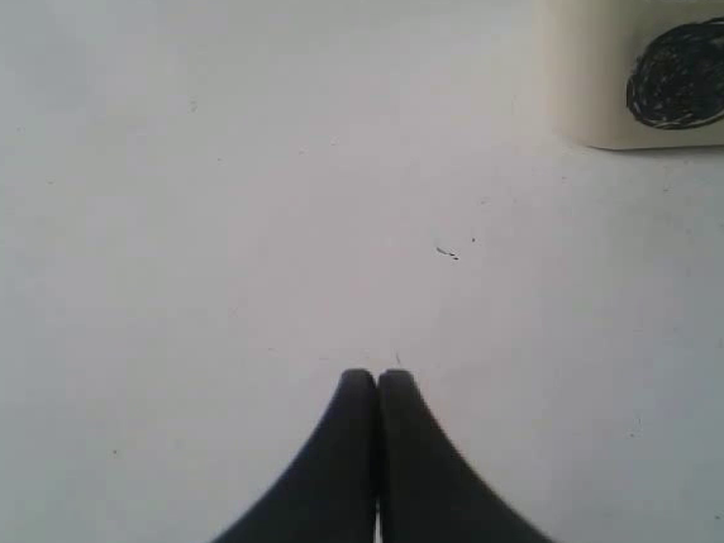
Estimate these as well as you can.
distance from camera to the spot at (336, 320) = 210 mm
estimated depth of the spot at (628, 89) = 212 mm
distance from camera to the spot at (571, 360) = 187 mm
